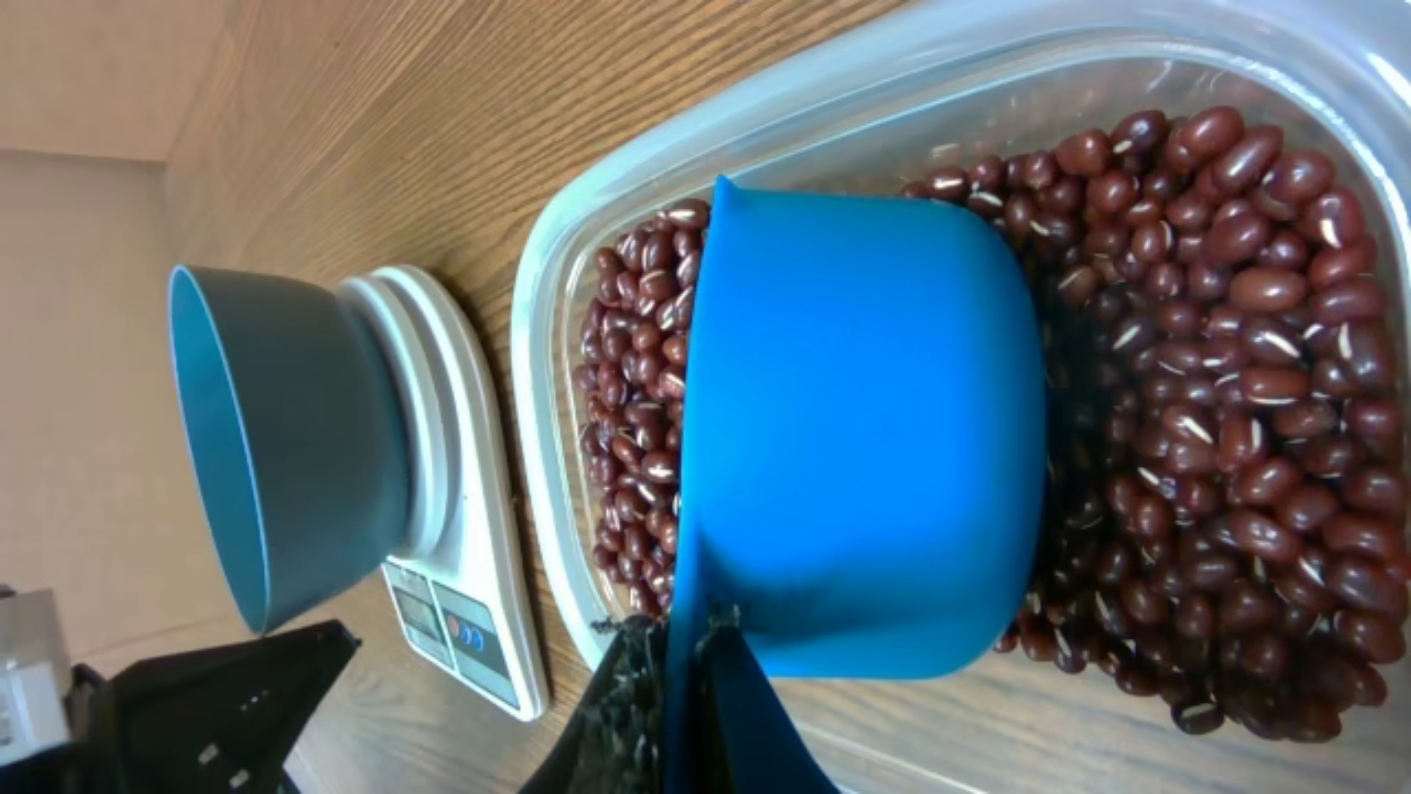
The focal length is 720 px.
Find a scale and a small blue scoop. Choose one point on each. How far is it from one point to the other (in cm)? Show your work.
Scale: pixel (453, 570), depth: about 34.5 cm
Small blue scoop: pixel (865, 442), depth: about 9.4 cm
Offset across the image: about 16.2 cm
Depth offset = 34.5 - 9.4 = 25.1 cm
Distance = sqrt(offset across the image^2 + depth offset^2) = sqrt(16.2^2 + 25.1^2) = 29.9 cm
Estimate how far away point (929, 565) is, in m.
0.095
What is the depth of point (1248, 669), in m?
0.093
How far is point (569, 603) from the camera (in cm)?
16.4
